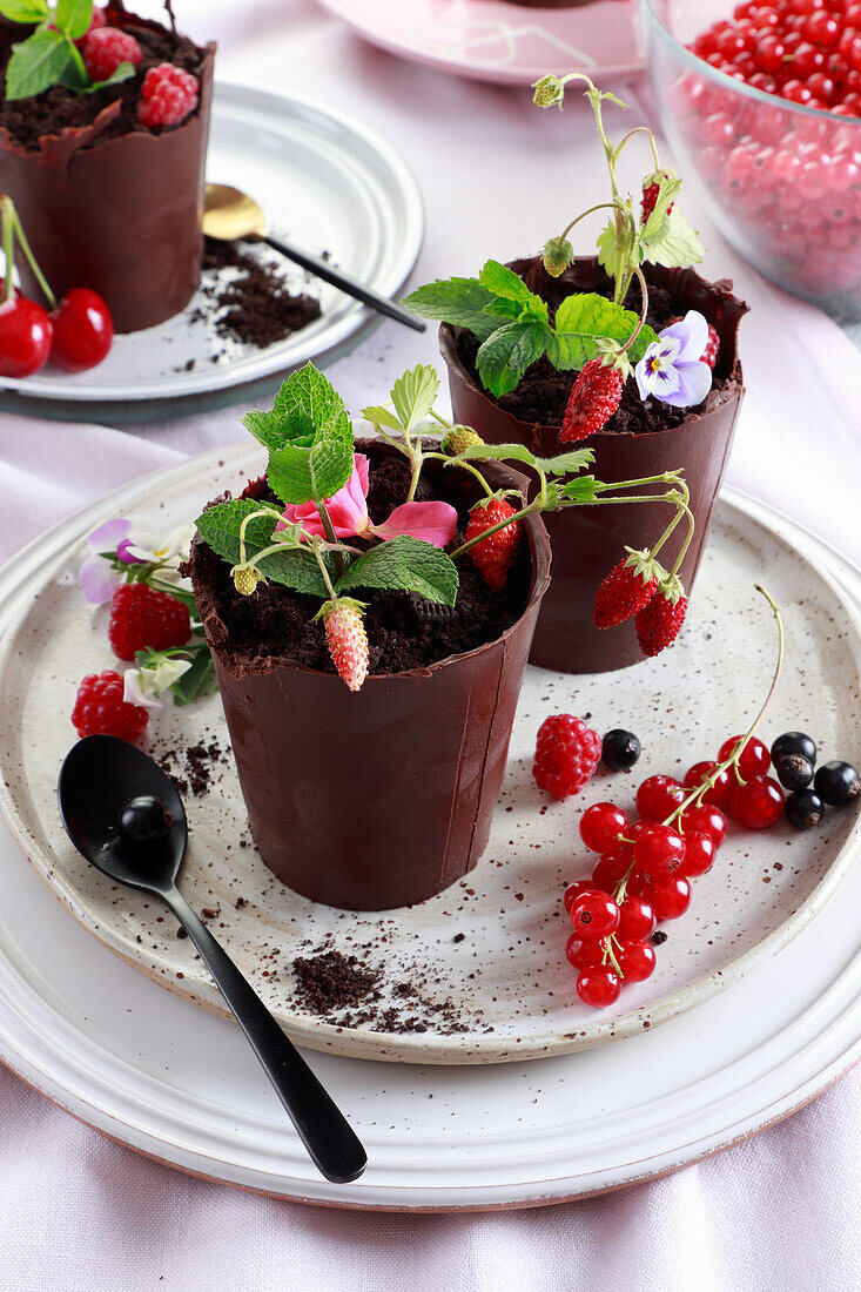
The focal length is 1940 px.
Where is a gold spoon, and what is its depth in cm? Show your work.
Location: (253, 222)
Opposite edges: (206, 199), (423, 331)
Apparent size = sqrt((423 - 206)**2 + (331 - 199)**2) = 254 px
True size ~ 8.8 cm
Depth = focal length * true size / apparent size = 1940 * 8.8 / 254 = 67.2 cm
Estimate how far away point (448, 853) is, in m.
0.440
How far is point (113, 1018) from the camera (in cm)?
41.5
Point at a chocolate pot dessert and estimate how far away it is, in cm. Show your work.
Location: (377, 739)
Opposite edges: (328, 902), (444, 468)
Apparent size = sqrt((444 - 328)**2 + (902 - 468)**2) = 449 px
True size ~ 9.7 cm
Depth = focal length * true size / apparent size = 1940 * 9.7 / 449 = 41.9 cm
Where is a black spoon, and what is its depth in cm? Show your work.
Location: (152, 863)
Opposite edges: (78, 744), (354, 1177)
Apparent size = sqrt((354 - 78)**2 + (1177 - 744)**2) = 513 px
True size ~ 11.7 cm
Depth = focal length * true size / apparent size = 1940 * 11.7 / 513 = 44.2 cm
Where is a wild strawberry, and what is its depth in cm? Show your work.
Location: (497, 543)
Opposite edges: (491, 498), (496, 591)
Apparent size = sqrt((496 - 491)**2 + (591 - 498)**2) = 93 px
True size ~ 2.0 cm
Depth = focal length * true size / apparent size = 1940 * 2.0 / 93 = 41.7 cm
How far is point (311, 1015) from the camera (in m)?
0.411
